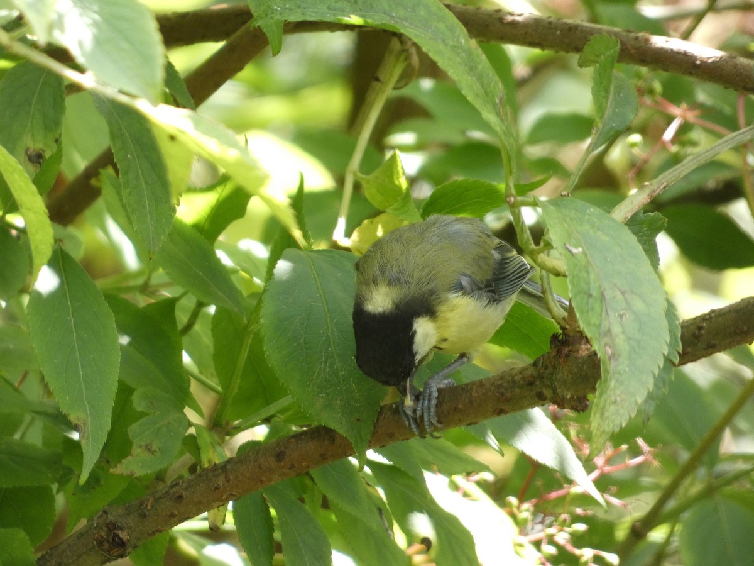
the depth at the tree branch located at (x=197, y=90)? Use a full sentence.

The estimated depth of the tree branch located at (x=197, y=90) from the camera is 42 centimetres.

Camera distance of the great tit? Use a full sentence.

Looking through the camera, the great tit is about 42 centimetres away.

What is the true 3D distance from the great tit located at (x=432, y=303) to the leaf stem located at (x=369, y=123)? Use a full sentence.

In the real scene, the great tit located at (x=432, y=303) and the leaf stem located at (x=369, y=123) are separated by 7 centimetres, point to point.

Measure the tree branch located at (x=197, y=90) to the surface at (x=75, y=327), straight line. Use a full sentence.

The 3D distance between the tree branch located at (x=197, y=90) and the surface at (x=75, y=327) comes to 14 centimetres.

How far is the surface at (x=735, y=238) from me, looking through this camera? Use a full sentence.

As far as I can tell, the surface at (x=735, y=238) is 50 centimetres from the camera.

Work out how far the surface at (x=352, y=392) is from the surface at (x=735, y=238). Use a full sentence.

The distance from the surface at (x=352, y=392) to the surface at (x=735, y=238) is 24 centimetres.

